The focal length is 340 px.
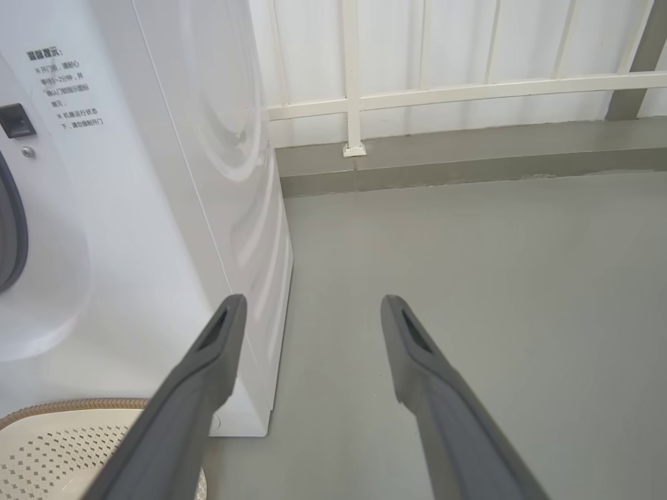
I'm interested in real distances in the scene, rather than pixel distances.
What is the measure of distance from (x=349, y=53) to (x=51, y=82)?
82.8 centimetres

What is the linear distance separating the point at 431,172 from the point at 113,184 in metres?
0.870

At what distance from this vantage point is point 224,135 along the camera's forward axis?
0.349 m

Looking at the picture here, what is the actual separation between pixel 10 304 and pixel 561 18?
1264 mm

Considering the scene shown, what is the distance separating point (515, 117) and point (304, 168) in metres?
0.677

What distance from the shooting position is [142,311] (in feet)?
0.982

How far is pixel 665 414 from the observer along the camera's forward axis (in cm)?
45.7

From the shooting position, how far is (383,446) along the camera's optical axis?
0.455m

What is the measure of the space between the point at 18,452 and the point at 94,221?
1.279 ft

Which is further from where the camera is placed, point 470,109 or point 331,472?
point 470,109

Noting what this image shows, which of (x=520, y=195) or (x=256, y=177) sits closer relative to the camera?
(x=256, y=177)

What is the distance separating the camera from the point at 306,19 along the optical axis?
2.865 ft

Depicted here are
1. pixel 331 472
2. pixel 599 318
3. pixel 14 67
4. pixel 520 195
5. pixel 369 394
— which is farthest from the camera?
pixel 520 195

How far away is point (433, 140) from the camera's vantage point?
107.7 centimetres

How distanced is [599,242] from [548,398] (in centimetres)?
40.1

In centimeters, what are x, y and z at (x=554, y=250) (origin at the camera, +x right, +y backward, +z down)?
(43.7, -71.9, 0.1)

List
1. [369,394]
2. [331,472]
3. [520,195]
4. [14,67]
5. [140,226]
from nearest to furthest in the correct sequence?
1. [14,67]
2. [140,226]
3. [331,472]
4. [369,394]
5. [520,195]

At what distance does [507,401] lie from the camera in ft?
1.606

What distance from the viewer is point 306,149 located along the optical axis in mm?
1104

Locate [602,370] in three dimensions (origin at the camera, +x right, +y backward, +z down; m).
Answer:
(0.381, -0.513, 0.172)

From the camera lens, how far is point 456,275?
692 millimetres

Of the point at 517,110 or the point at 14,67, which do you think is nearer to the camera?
the point at 14,67

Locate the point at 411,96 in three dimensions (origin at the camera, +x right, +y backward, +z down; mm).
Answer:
(209, -947, -420)
